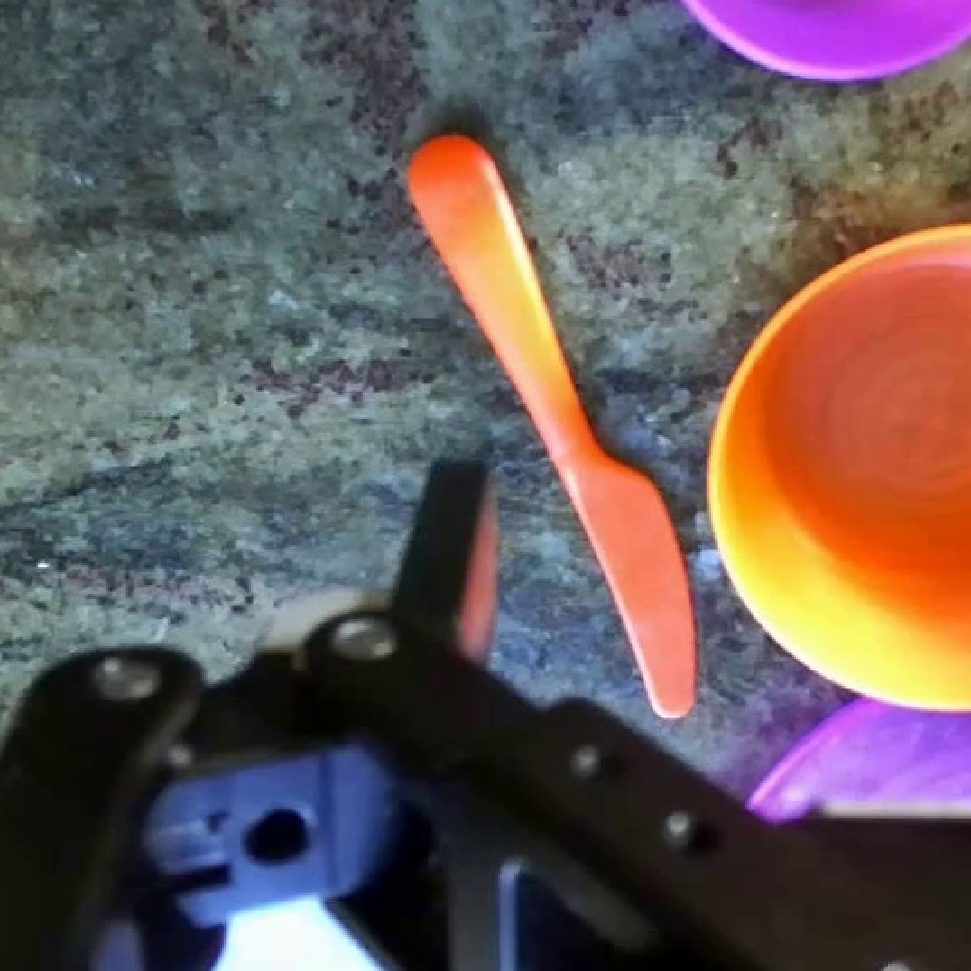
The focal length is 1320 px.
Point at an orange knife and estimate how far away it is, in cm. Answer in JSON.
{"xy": [462, 203], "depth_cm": 33.4}
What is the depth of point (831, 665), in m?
0.32
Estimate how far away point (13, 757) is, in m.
0.10
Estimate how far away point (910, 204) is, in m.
0.34
